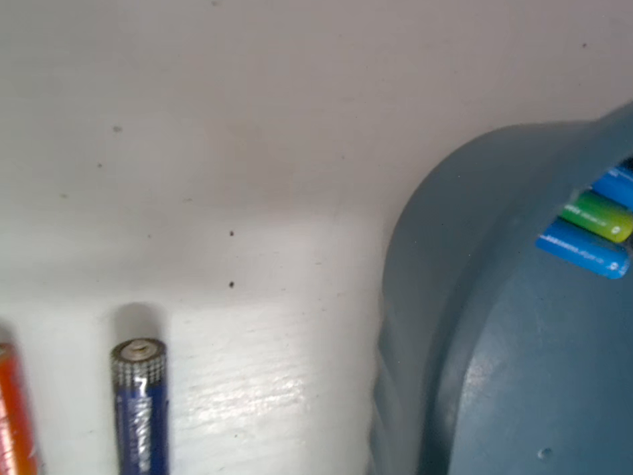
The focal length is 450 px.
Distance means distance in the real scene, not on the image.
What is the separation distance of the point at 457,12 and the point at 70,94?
3.68 inches

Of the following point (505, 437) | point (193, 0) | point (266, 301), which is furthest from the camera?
point (505, 437)

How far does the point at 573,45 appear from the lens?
0.12 m

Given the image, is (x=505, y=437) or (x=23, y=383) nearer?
(x=23, y=383)

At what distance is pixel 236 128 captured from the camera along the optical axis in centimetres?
11.5

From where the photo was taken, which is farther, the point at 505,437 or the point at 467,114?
the point at 505,437

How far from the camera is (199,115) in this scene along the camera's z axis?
113 millimetres

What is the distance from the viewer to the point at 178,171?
0.381ft

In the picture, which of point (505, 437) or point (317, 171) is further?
point (505, 437)

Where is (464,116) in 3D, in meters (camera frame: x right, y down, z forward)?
(0.041, -0.031, 0.122)

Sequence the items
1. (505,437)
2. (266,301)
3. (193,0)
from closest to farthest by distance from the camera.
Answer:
(193,0)
(266,301)
(505,437)

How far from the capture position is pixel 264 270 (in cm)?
12.6

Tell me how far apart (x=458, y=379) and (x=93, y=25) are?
10.1 cm

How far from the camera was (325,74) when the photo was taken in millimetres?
114

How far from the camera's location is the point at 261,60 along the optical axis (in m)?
0.11

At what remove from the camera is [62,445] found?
13.1 centimetres

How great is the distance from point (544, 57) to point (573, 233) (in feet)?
0.16

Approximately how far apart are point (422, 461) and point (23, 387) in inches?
4.22

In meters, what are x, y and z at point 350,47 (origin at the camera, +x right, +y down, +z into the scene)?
(0.009, -0.044, 0.113)

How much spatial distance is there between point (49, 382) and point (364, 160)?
3.90 inches

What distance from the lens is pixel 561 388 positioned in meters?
0.15

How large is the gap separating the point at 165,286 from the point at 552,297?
0.12m

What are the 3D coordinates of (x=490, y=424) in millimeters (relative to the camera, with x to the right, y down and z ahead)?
(62, 62, 151)
